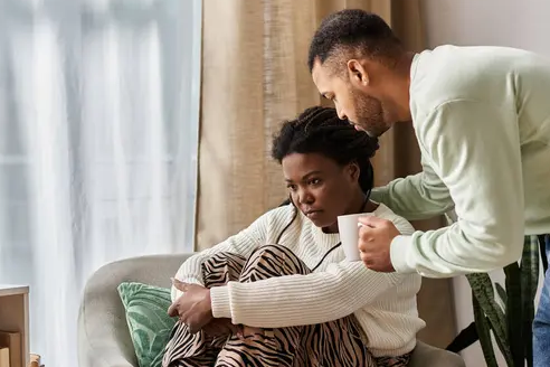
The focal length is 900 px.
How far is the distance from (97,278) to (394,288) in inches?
29.6

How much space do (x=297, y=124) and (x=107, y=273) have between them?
0.62 meters

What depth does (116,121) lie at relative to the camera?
2.56 m

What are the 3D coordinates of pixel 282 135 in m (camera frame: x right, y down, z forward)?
(0.02, -0.11, 2.17)

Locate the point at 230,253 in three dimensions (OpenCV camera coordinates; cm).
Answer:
(-11, 17, 216)

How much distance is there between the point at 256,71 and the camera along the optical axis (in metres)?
2.70

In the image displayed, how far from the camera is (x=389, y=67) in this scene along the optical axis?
1.63 meters

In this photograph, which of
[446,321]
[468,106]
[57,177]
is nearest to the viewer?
[468,106]

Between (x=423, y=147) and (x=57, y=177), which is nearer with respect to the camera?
(x=423, y=147)

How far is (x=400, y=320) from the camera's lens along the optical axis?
82.1 inches

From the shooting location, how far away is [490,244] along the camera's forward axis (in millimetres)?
1498

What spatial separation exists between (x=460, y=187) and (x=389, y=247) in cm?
24

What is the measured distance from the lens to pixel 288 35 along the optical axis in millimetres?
2756

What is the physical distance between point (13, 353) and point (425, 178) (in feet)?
3.40

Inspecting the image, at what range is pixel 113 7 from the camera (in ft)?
8.34

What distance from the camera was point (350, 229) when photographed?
180cm

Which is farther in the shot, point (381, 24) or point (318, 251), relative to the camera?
point (318, 251)

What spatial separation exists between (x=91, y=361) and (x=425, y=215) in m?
0.87

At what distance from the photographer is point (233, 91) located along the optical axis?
266 cm

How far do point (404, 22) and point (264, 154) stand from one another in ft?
2.55

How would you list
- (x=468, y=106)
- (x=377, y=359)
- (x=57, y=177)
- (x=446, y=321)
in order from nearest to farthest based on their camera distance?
(x=468, y=106), (x=377, y=359), (x=57, y=177), (x=446, y=321)

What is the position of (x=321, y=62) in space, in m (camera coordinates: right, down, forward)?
(0.09, -0.23, 1.71)

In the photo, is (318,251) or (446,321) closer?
(318,251)
